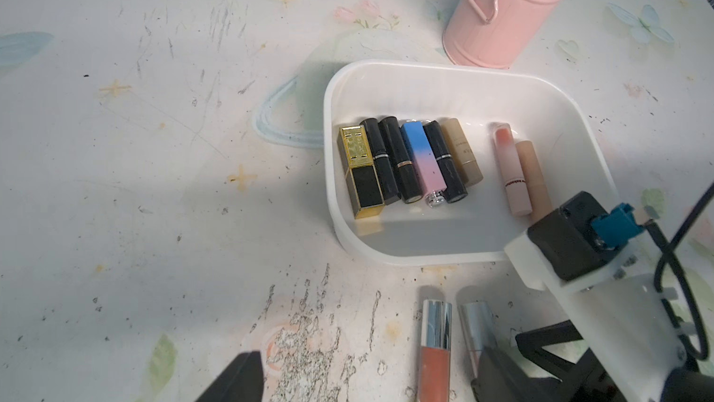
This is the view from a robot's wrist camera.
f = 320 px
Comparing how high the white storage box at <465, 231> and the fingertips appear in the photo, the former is higher.
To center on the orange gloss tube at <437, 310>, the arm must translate right.
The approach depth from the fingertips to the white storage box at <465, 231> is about 0.181 m.
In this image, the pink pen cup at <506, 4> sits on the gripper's right.
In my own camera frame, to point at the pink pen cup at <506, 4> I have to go up.
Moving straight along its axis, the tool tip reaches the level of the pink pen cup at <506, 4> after 0.282 m.
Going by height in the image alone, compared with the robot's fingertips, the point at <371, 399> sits lower.
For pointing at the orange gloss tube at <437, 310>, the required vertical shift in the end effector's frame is down.
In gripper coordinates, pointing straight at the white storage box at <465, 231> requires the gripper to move down.
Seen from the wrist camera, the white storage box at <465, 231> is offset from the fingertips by 0.091 m right.
